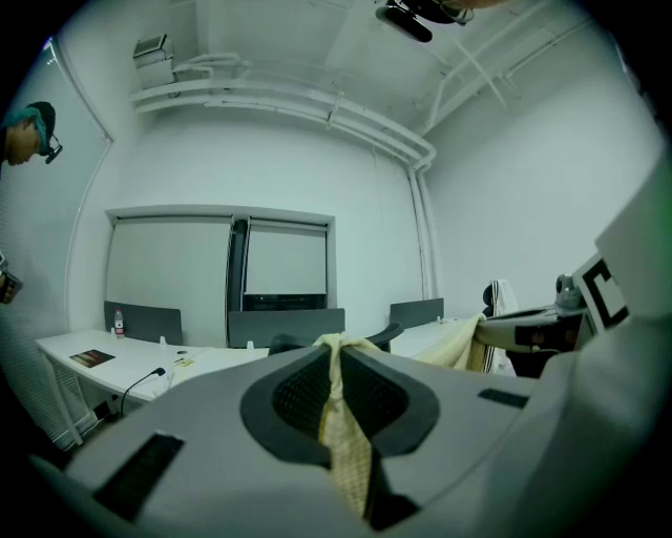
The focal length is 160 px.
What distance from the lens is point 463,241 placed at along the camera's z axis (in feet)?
4.81

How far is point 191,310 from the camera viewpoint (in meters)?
0.93

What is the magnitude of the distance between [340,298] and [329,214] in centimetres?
70.9

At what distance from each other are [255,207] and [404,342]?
1499 mm

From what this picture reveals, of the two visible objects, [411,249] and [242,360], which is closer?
[242,360]

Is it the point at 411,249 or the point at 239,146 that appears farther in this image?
the point at 411,249

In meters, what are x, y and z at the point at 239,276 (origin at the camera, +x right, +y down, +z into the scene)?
(-0.779, 0.073, 1.175)

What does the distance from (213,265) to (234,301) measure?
1.071 ft

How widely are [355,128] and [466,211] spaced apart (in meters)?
1.50

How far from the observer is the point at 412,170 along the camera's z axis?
1783 mm

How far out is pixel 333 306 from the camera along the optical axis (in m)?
1.28

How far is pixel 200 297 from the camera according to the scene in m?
0.97

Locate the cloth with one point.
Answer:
(344, 441)

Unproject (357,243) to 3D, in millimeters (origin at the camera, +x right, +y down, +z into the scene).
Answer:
(191, -217, 1374)

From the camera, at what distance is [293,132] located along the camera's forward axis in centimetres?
131.6

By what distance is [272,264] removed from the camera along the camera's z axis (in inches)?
49.73

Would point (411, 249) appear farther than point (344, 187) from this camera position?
Yes

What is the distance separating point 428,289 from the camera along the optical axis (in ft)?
5.19
